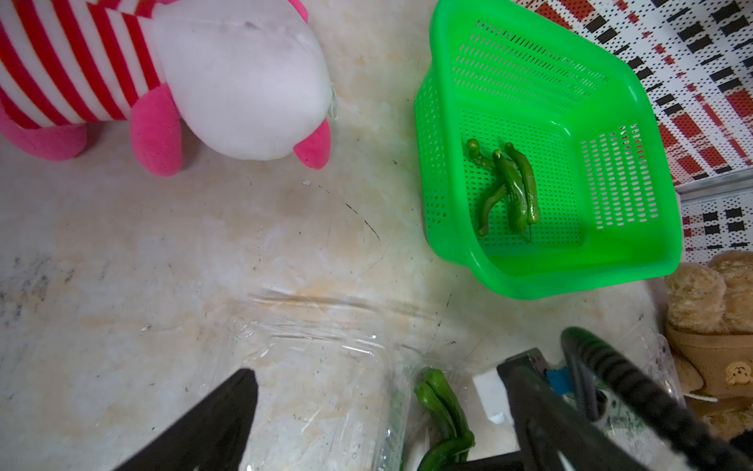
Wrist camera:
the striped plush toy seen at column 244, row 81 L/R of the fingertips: left
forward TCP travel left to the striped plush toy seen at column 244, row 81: 122mm
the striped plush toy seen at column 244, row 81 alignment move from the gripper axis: 84mm left, then 92mm up
